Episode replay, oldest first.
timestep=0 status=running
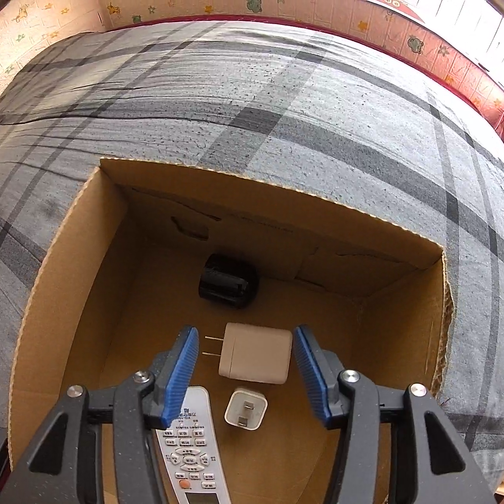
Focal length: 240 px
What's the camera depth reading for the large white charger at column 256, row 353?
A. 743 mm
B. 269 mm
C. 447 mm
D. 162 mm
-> D.
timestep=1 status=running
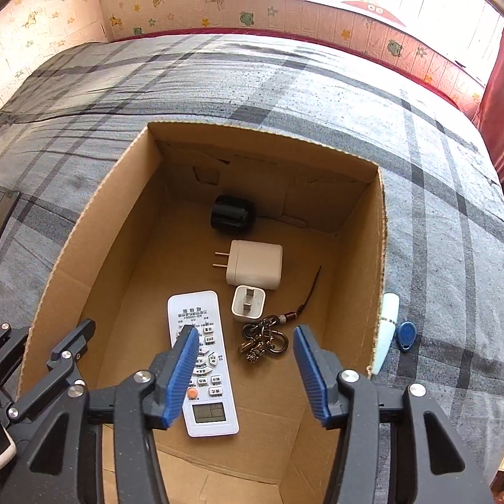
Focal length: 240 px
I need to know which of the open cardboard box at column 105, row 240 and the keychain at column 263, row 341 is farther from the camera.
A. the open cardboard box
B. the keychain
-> B.
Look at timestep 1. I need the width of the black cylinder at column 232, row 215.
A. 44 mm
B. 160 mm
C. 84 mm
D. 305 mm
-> A.
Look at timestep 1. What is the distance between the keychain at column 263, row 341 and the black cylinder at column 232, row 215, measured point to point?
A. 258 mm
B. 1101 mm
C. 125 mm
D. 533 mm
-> C.
